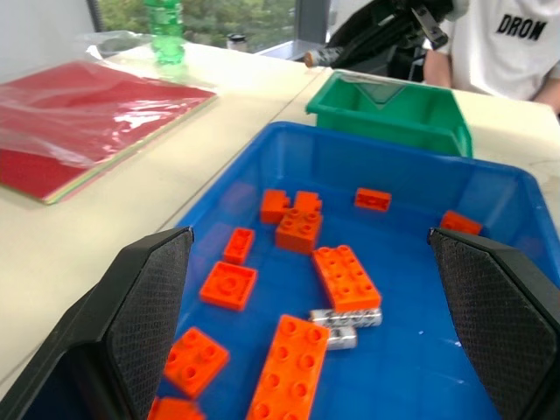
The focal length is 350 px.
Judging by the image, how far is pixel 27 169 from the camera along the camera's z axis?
1.120 ft

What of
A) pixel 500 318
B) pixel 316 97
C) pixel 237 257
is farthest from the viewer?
pixel 316 97

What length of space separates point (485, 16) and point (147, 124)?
0.910m

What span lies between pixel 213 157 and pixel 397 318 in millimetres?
265

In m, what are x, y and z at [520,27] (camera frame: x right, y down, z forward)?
(0.613, -0.469, 0.865)

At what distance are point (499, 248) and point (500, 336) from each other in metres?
0.019

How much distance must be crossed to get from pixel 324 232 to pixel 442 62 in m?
0.847

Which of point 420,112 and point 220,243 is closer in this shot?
point 220,243

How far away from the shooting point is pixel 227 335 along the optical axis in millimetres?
220

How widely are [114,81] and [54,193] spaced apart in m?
0.266

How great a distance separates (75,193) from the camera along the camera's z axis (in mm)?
341

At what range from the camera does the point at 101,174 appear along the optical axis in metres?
0.365

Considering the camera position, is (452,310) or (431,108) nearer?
(452,310)

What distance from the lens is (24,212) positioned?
1.038 feet

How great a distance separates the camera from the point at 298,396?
0.178 metres

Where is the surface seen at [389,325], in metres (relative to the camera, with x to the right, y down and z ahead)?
(0.075, 0.077, 0.233)

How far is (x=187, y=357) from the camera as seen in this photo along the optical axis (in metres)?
0.195

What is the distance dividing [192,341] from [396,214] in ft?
0.703

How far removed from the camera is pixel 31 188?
326 millimetres

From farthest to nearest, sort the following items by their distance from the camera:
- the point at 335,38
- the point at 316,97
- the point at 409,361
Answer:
the point at 316,97
the point at 335,38
the point at 409,361

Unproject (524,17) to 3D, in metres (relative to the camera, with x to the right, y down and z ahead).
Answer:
(0.618, -0.491, 0.857)

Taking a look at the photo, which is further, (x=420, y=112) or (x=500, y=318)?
(x=420, y=112)

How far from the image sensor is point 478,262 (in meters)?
0.077
